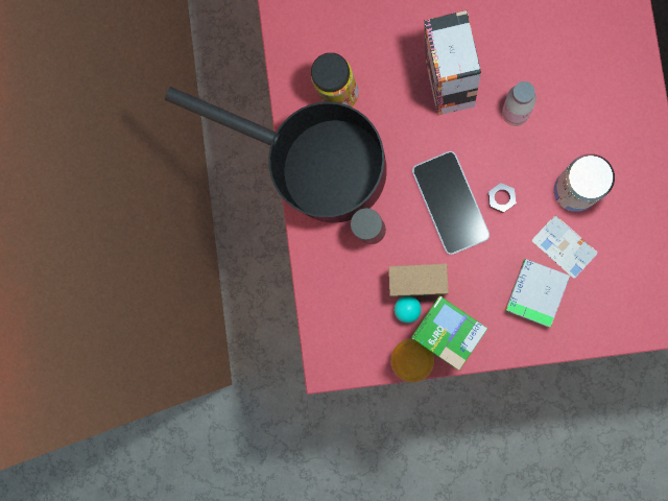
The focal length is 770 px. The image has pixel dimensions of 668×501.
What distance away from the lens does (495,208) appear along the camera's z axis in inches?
45.81

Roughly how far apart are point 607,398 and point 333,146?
95.6cm

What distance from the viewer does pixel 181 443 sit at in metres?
1.864

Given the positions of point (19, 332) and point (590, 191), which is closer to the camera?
point (19, 332)

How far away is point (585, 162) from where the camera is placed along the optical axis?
1049mm

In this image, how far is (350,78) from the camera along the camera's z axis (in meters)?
1.122

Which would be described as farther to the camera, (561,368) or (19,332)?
(561,368)

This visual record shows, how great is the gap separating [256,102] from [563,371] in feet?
3.182

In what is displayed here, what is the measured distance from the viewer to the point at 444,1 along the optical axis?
3.991 ft

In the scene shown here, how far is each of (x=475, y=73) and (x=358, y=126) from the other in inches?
9.79

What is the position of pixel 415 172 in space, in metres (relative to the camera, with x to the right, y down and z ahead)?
(0.127, -0.120, 1.194)

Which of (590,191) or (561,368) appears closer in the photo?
(590,191)

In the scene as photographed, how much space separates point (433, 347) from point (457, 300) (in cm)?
20.7

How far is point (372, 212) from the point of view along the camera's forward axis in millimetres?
1119

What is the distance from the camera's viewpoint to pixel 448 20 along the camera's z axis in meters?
1.029

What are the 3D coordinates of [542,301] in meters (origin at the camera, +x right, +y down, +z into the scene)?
(0.308, 0.075, 1.133)

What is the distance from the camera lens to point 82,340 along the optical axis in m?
1.128
